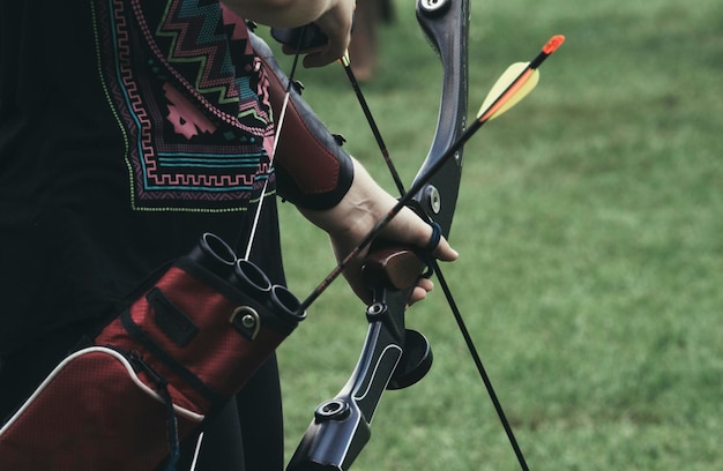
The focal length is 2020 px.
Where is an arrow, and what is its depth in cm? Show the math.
Pixel: (487, 111)
Edges: (298, 309), (561, 35)
Apparent size = sqrt((561 - 298)^2 + (309 - 35)^2) = 380 px
Real size ≈ 36.5 cm
Distance from the camera = focal length * real size / apparent size = 2020 * 36.5 / 380 = 194.0 cm
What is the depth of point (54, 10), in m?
1.942
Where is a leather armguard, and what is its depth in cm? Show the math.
Pixel: (303, 144)
Edges: (252, 34), (328, 207)
Apparent size = sqrt((328 - 252)^2 + (207 - 34)^2) = 189 px
Real size ≈ 20.9 cm
Distance from the camera = focal length * real size / apparent size = 2020 * 20.9 / 189 = 223.4 cm
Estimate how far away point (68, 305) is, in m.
1.941
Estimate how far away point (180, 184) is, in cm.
198.1
